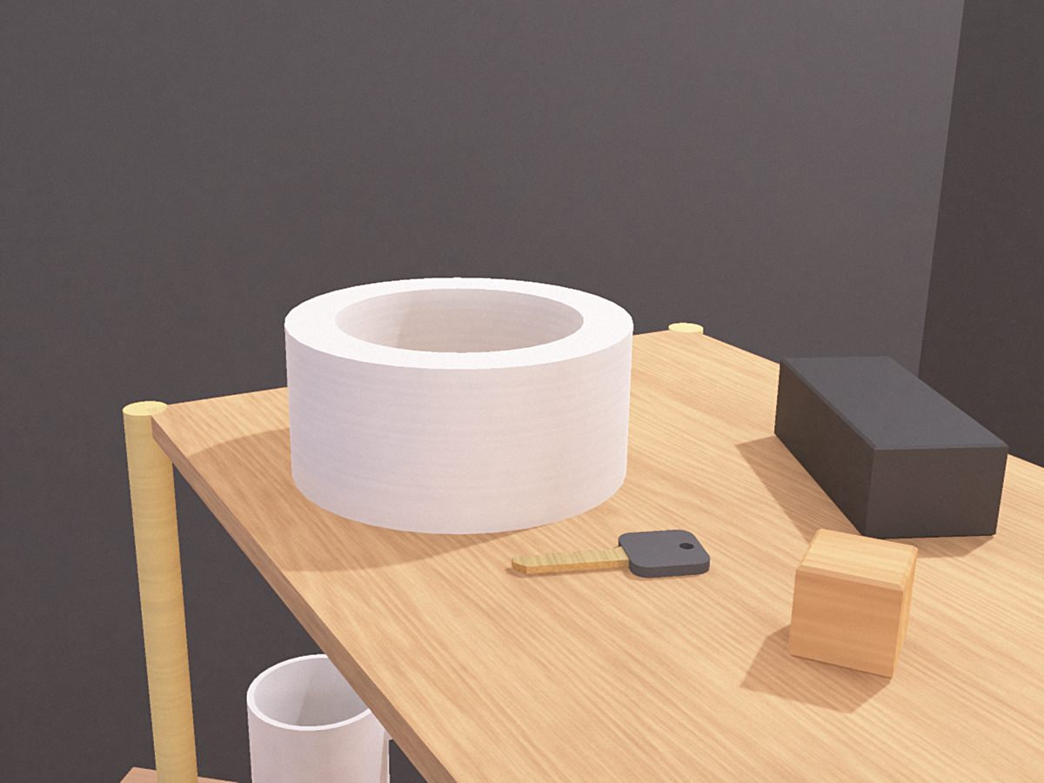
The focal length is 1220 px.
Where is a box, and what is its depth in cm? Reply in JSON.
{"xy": [890, 448], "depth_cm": 33.0}
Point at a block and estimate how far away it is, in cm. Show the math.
Position in the image: (853, 602)
Edges: (839, 667), (863, 537)
Apparent size = √((863 - 839)² + (667 - 537)²) = 132 px
Real size ≈ 3.1 cm
Depth = focal length × real size / apparent size = 1220 × 3.1 / 132 = 28.7 cm
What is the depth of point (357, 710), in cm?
61.9
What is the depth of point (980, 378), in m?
3.623
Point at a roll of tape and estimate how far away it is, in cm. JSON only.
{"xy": [458, 408], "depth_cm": 32.7}
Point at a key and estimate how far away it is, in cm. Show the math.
Position in the image: (631, 554)
Edges: (511, 563), (706, 551)
Apparent size = √((706 - 511)² + (563 - 551)²) = 195 px
Real size ≈ 5.2 cm
Depth = focal length × real size / apparent size = 1220 × 5.2 / 195 = 32.5 cm
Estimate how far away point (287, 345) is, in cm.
35.9
